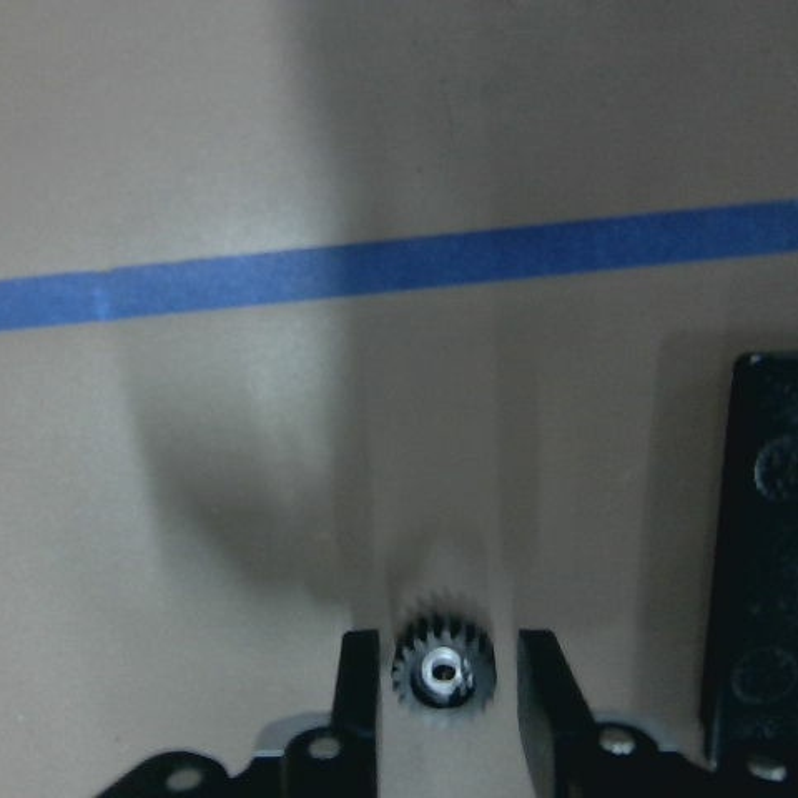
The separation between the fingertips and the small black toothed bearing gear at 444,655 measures 0.005 meters.
